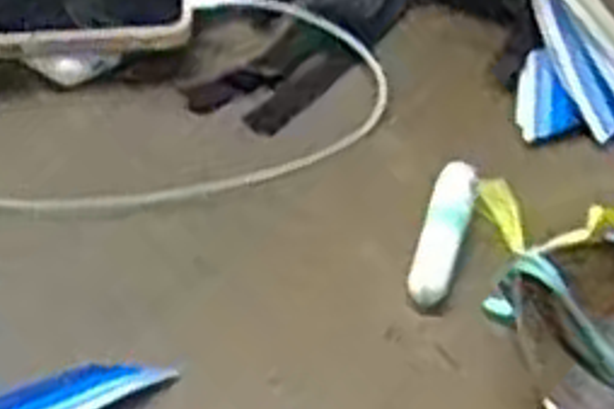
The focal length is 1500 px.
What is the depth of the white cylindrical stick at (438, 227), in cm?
64.3
